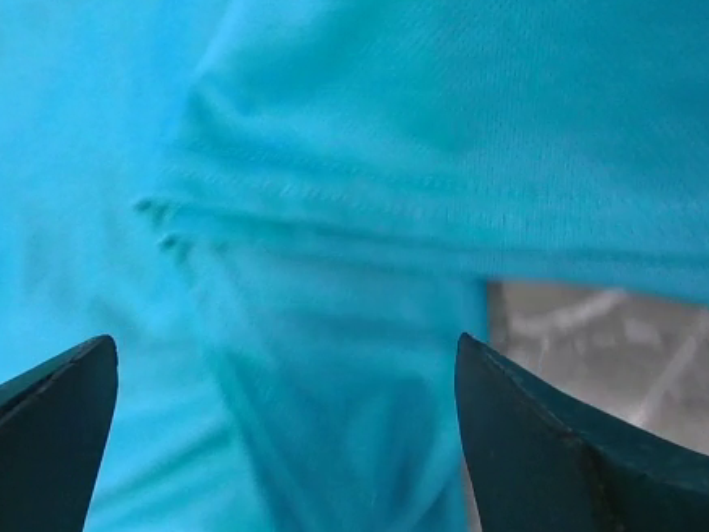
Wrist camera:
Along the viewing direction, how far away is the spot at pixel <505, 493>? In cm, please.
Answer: It's about 11.1 centimetres away.
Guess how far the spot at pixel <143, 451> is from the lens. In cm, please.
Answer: I'd estimate 21.7 centimetres.
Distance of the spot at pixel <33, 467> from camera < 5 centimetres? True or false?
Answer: false
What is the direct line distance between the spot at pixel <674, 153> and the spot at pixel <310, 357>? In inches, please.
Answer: Close to 4.5 inches.
